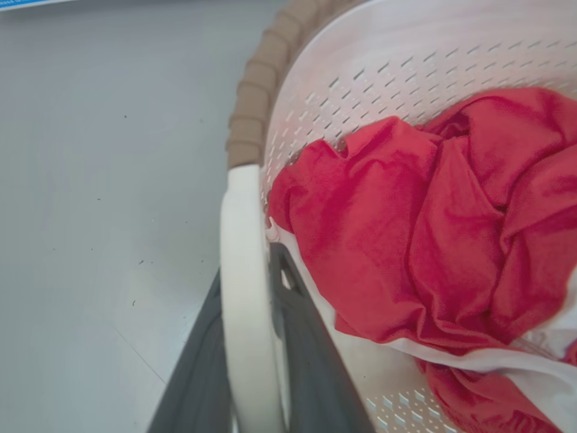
The distance from the camera to the spot at x=123, y=352 minus the distance to the spot at x=409, y=98 comes out to 0.041 meters.
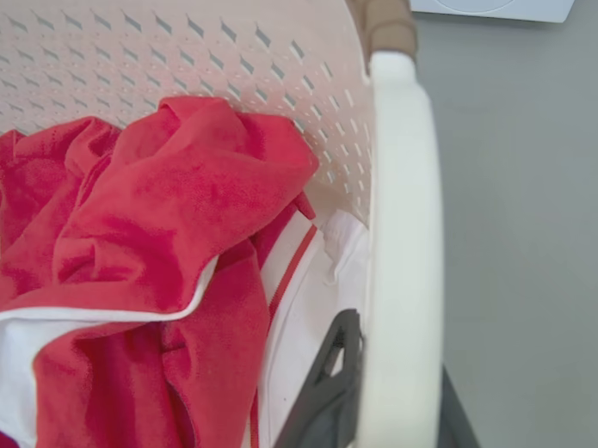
The distance from the camera to the spot at x=533, y=168 minus the distance to the spot at x=269, y=107 comes out to 0.043 meters.
